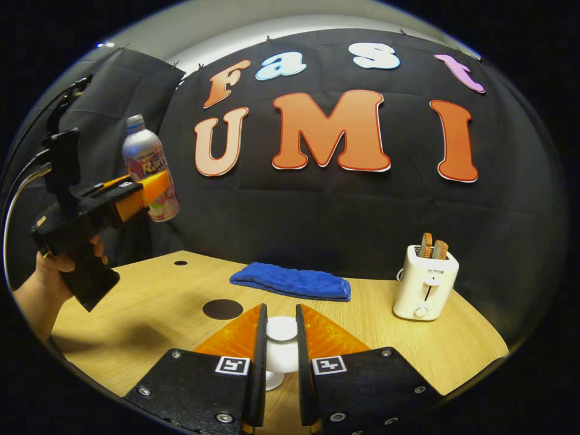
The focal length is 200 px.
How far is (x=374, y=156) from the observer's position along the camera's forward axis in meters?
0.476

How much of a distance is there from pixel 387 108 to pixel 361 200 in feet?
1.067

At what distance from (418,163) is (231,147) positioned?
57.9cm

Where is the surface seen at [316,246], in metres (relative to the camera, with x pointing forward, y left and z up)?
(0.572, -0.080, -0.092)

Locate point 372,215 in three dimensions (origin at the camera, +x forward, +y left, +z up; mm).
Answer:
(505, -222, 11)

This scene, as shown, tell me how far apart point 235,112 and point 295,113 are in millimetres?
230

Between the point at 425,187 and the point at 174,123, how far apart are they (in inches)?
38.45

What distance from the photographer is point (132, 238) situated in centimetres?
69.6

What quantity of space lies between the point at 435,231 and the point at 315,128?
466 millimetres

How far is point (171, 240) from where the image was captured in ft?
2.561

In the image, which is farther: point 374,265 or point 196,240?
point 196,240

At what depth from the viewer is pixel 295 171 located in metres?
0.559

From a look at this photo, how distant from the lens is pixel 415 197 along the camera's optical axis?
45.5 centimetres

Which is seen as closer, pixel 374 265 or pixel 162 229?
pixel 374 265

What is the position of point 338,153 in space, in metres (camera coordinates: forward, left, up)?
(0.510, -0.133, 0.201)

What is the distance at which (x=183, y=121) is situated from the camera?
676mm

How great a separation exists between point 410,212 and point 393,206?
0.053m

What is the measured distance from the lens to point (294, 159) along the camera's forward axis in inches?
21.81

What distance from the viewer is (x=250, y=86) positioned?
580mm

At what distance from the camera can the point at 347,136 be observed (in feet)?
1.607
